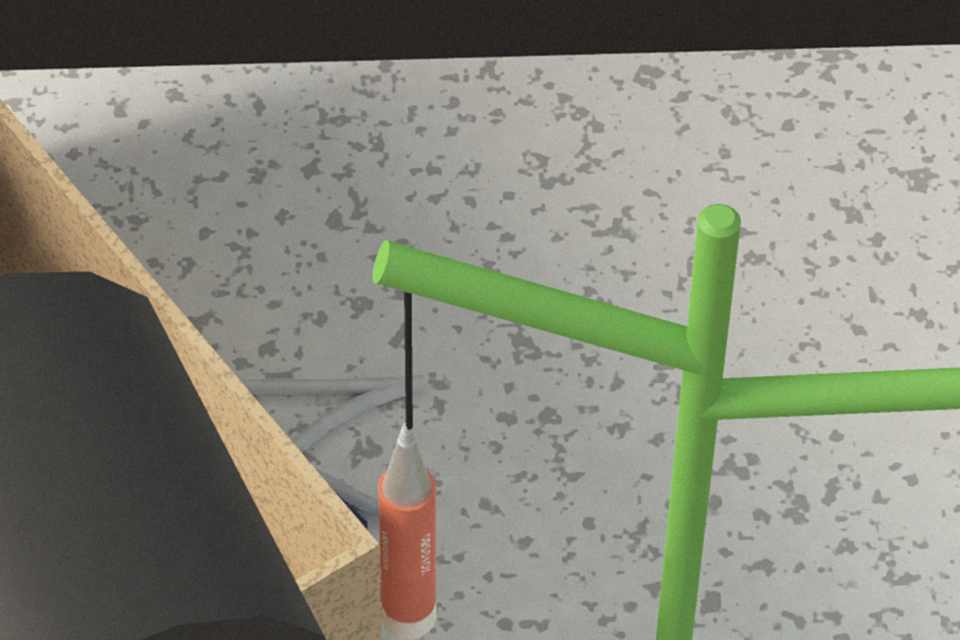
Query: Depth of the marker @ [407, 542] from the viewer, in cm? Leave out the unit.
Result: 110
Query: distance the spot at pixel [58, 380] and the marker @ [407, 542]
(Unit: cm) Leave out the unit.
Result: 41
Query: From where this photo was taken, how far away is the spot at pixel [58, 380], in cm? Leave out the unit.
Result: 70
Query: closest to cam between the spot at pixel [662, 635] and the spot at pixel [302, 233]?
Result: spot at pixel [662, 635]
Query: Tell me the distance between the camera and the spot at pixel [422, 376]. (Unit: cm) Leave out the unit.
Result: 138
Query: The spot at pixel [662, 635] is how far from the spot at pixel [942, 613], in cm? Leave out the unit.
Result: 21
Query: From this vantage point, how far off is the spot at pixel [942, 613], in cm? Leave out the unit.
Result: 132
